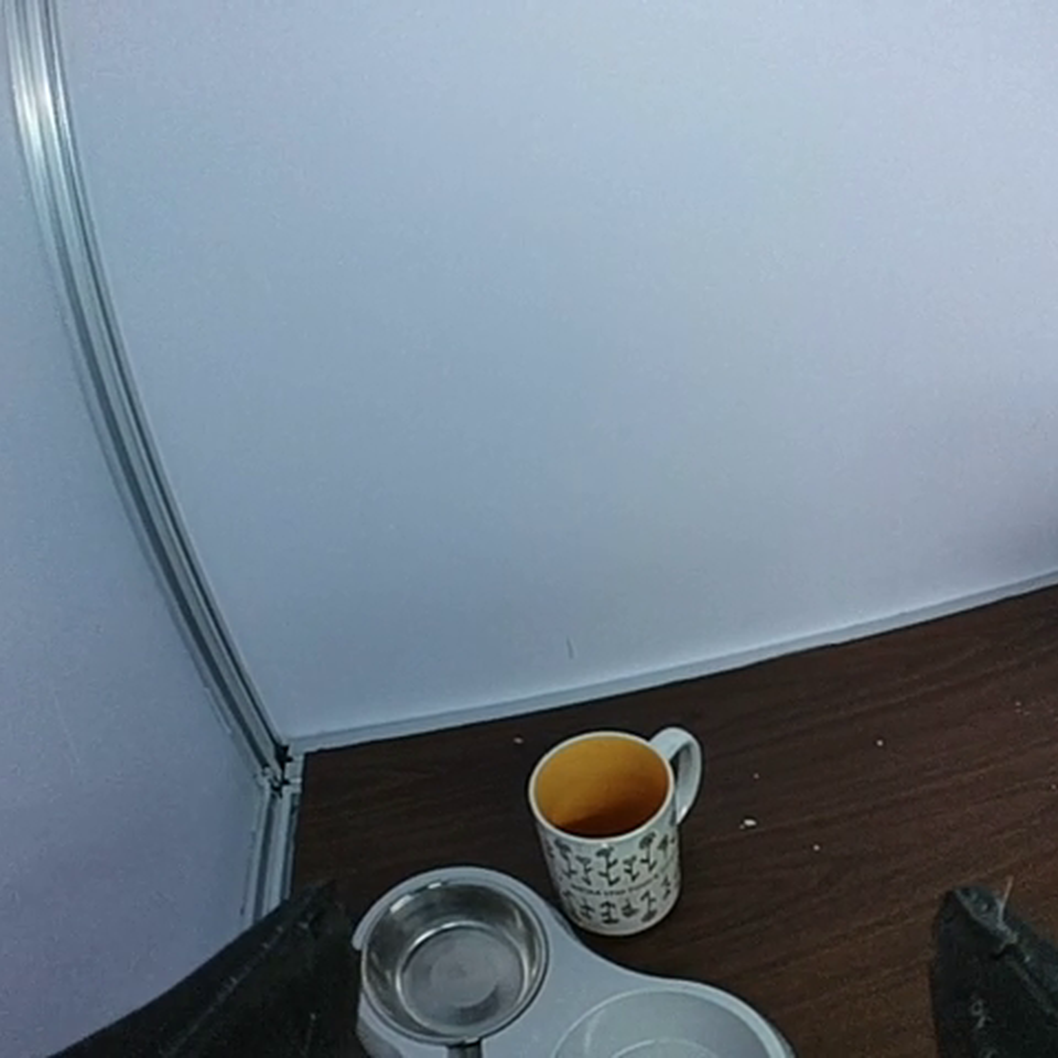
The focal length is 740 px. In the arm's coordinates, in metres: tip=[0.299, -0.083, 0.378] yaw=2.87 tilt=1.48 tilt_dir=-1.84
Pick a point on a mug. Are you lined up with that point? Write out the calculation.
Mug: at (609, 792)
Going straight down, the gripper lands: below the picture
Offset right in the picture ≈ -0.043 m
Offset up in the picture ≈ 0.276 m
Picture right, in the arm's axes = (cos(yaw), sin(yaw)) = (cos(2.87), sin(2.87)) = (-0.963, 0.268)
Picture up, in the arm's axes = (-sin(yaw), cos(yaw)) = (-0.268, -0.963)
Move = offset right · picture right + offset up · picture up = -0.043 · (-0.963, 0.268) + 0.276 · (-0.268, -0.963) = (-0.033, -0.277) m
New position = tip + move = (0.299, -0.083) + (-0.033, -0.277) = (0.266, -0.360) m
Length of the move = √((-0.033)² + (-0.277)²) = 0.279 m
Lined up (within 0.02 m)? 0.279 ≥ 0.02, so no
